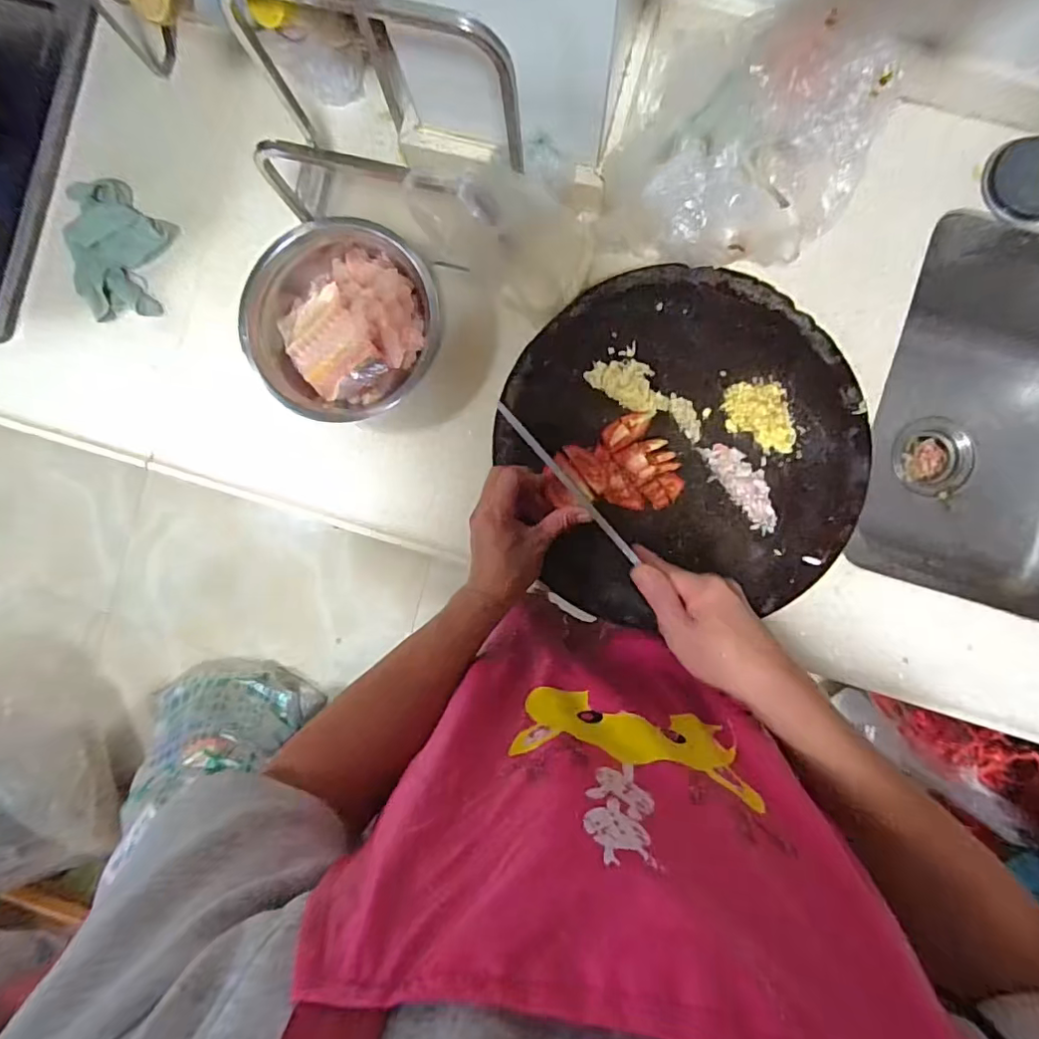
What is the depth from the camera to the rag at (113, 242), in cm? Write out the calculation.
Edge pixels: (112, 178), (112, 321)
Actual span across the line of sight ~ 16.3 cm
Span in pixels = 321 - 178 = 143 px
Focal length ~ 560 px
Distance = focal length * actual span / span in pixels = 560 * 16.3 / 143 = 63.8 cm
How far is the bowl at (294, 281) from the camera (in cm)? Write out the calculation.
Edge pixels: (237, 320), (442, 320)
Actual span across the line of sight ~ 21.9 cm
Span in pixels = 442 - 237 = 205 px
Distance = focal length * actual span / span in pixels = 560 * 21.9 / 205 = 59.8 cm
